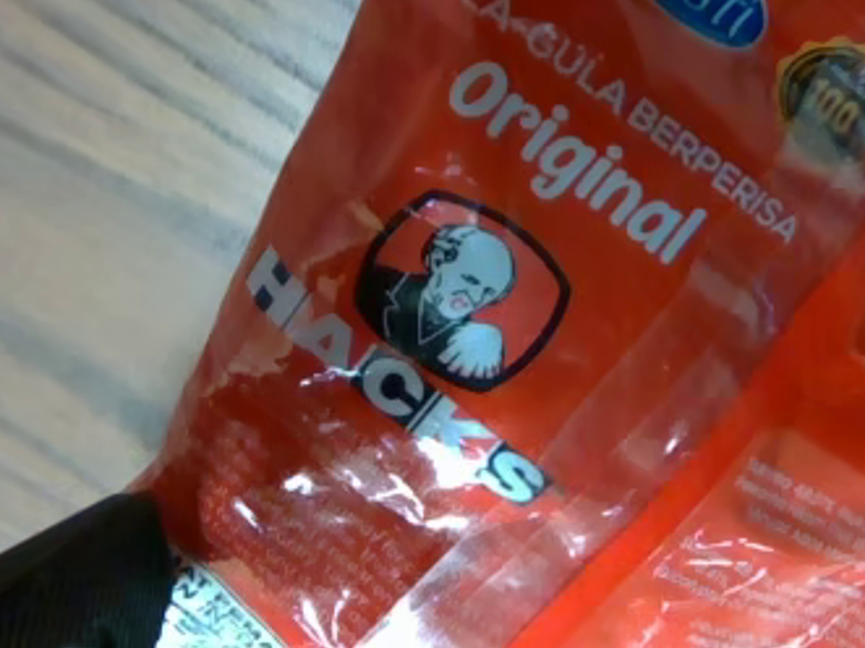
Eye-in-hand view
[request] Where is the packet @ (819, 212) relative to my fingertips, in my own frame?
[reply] right 2.6 centimetres, up 4.0 centimetres and forward 0.0 centimetres
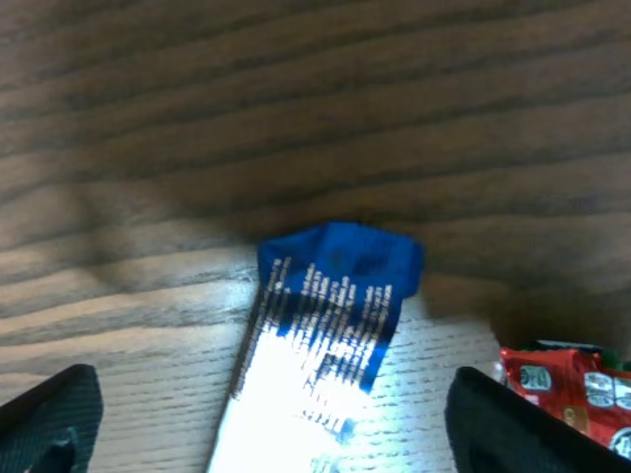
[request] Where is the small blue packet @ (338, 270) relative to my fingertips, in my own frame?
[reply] right 1.7 centimetres, up 2.0 centimetres and forward 1.7 centimetres
